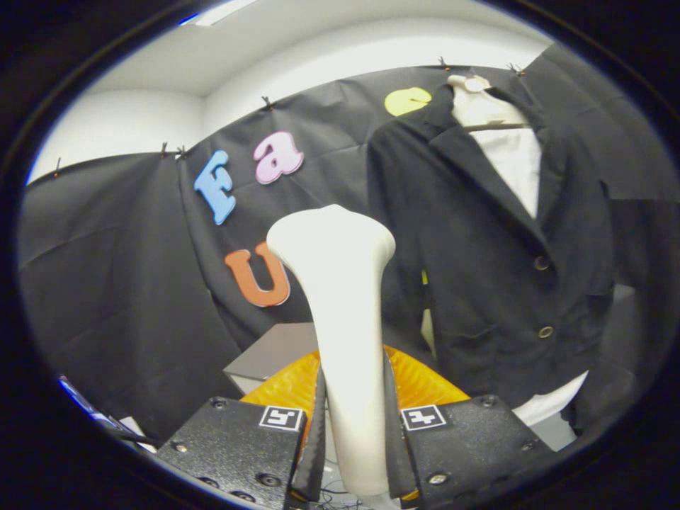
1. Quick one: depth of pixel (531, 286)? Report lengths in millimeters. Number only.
225
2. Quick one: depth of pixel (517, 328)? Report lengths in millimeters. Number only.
231
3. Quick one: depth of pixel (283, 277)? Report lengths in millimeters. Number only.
825
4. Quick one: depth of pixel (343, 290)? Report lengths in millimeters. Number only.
121
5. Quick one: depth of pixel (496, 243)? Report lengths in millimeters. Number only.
237
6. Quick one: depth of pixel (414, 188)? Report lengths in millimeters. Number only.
276
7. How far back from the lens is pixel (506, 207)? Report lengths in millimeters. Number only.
215
